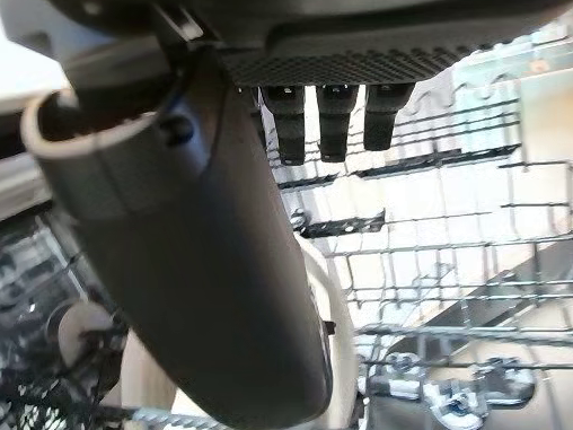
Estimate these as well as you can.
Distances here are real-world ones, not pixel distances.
How far do you reckon the spot at (456, 51) is from the spot at (293, 362)? 7.8 cm
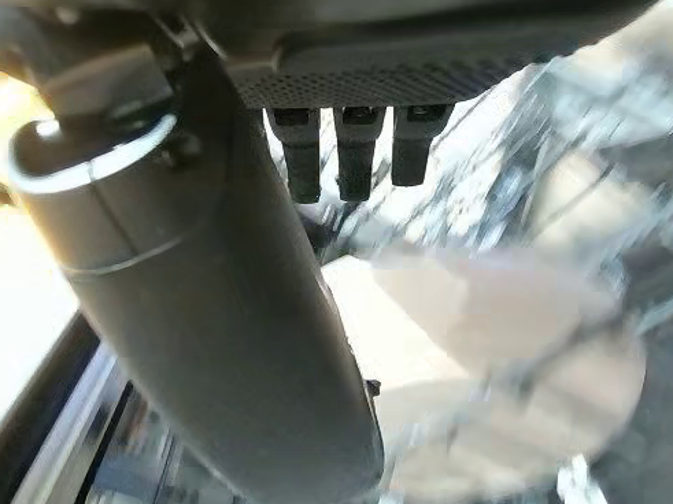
How far do you reckon the spot at (363, 29) is from the spot at (406, 63)? 1.2 cm
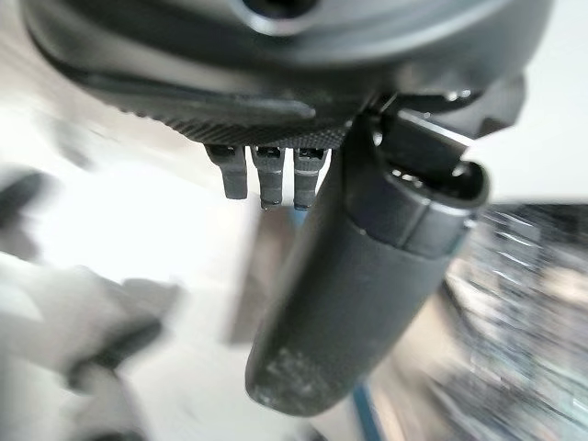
How far do you reckon the spot at (533, 27) is from the spot at (535, 73)? 12.2 cm
